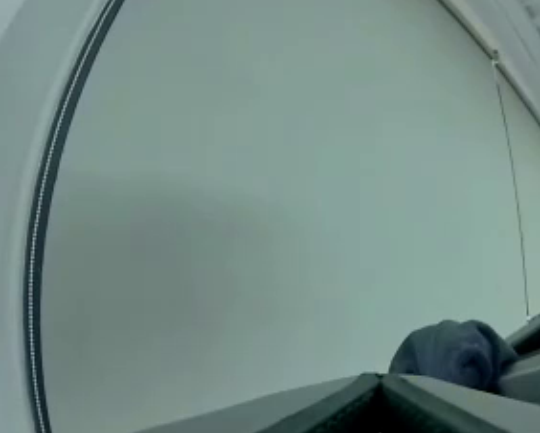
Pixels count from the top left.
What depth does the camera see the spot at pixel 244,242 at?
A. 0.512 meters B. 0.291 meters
A. 0.512 meters

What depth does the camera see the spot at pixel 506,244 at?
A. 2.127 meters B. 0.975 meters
B. 0.975 meters

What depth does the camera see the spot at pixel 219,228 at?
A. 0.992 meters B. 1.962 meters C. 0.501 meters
C. 0.501 meters

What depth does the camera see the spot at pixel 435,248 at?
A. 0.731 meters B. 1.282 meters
A. 0.731 meters

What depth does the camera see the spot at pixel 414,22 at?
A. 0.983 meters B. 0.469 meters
A. 0.983 meters

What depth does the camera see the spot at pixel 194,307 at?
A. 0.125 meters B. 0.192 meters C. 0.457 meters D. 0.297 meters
C. 0.457 meters

